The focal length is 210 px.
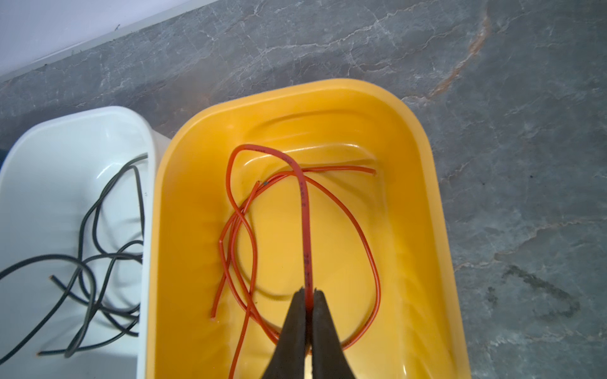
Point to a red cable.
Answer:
(304,202)

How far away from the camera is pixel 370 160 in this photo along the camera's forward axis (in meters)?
0.165

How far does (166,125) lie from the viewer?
0.742ft

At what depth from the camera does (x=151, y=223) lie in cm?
13.3

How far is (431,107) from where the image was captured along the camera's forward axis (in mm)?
168

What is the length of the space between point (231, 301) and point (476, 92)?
0.247 metres

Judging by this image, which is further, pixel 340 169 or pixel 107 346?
pixel 107 346

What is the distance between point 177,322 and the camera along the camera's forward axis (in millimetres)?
134

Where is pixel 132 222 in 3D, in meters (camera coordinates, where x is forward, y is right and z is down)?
(0.215, -0.177, 0.038)

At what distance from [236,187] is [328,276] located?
10.4 centimetres

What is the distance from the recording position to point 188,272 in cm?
14.5

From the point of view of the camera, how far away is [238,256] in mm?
181

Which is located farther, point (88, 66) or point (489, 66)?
point (88, 66)

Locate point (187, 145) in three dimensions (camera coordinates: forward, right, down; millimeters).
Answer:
(141, -80, -23)

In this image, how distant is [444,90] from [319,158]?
11.0cm

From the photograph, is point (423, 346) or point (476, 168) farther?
point (476, 168)

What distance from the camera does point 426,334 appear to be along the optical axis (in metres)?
0.123

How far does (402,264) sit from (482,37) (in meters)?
0.175
